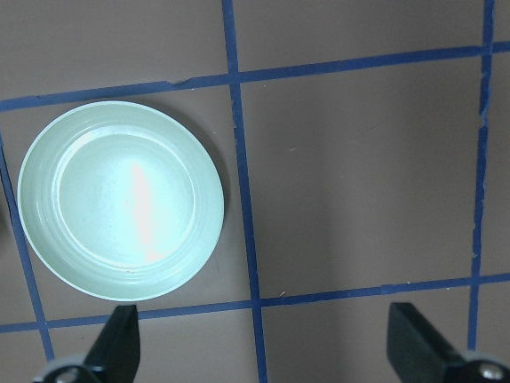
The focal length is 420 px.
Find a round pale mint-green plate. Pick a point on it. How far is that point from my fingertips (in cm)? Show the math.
Where the fingertips would meet: pixel (262, 313), depth: about 15.9 cm
Round pale mint-green plate: pixel (120, 195), depth: about 41.7 cm
Ahead = object depth - fingertip depth = 41.7 - 15.9 = 25.8 cm
Right of the fingertips: about -12.4 cm
Down from the fingertips: about -5.6 cm
Total distance = sqrt(ahead^2 + right^2 + down^2) = sqrt(25.8^2 + (-12.4)^2 + (-5.6)^2) = 29.2 cm
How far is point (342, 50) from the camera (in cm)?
38.9
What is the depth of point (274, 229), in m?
0.43
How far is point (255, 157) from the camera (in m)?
0.41
